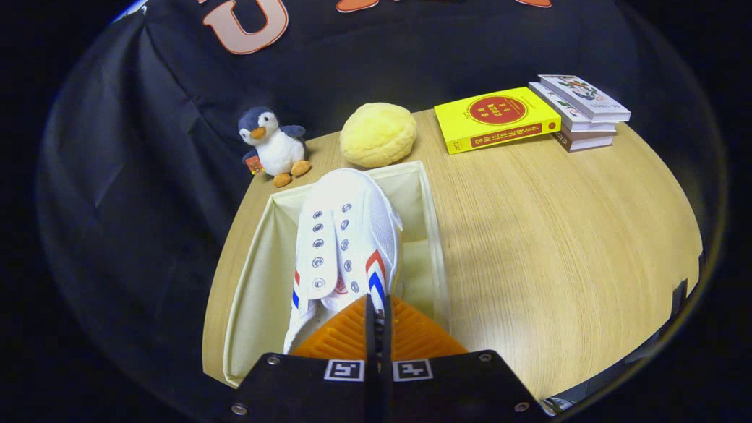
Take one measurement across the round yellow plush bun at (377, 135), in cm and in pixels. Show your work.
Actual span: about 16.1 cm
Edges: (339, 135), (417, 135)
Span in the image = 417 - 339 = 78 px
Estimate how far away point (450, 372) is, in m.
0.06
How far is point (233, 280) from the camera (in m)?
0.40
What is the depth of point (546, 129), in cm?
39.0
